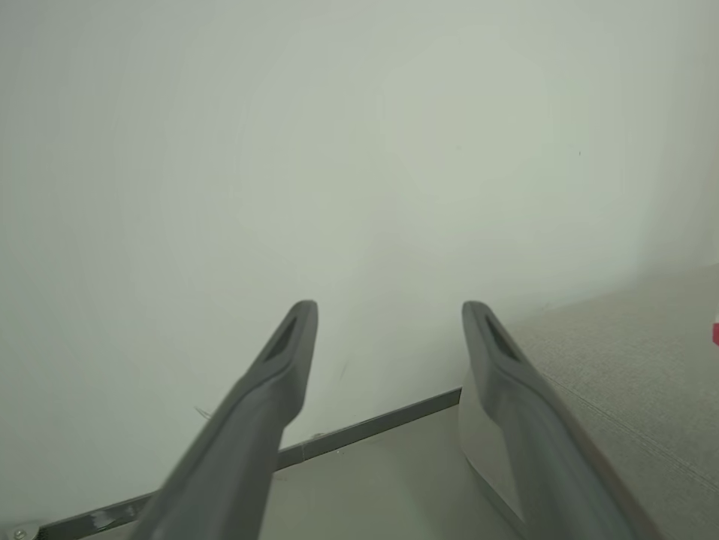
Prompt: I'm checking: the spot at (572, 360) further than 93 cm from the camera? (Y/N)
Response: N

Prompt: Tell me the distance from the viewpoint to the seat at pixel (667, 390). Use cm.
Response: 37.7 cm

Prompt: Say the depth of the spot at (244, 119). Use cm.
Response: 58.1 cm

Prompt: closest to cam between the spot at (168, 76) and the spot at (447, 477)?
Response: the spot at (168, 76)

Prompt: depth from camera for the spot at (430, 141)
Use cm.
Response: 68.8 cm

Prompt: Compute the depth of the spot at (394, 232) in camera coordinates. Use cm.
Response: 72.1 cm

Prompt: what is distance between the spot at (168, 76) and the spot at (447, 477)
Use cm.
Response: 85.7 cm

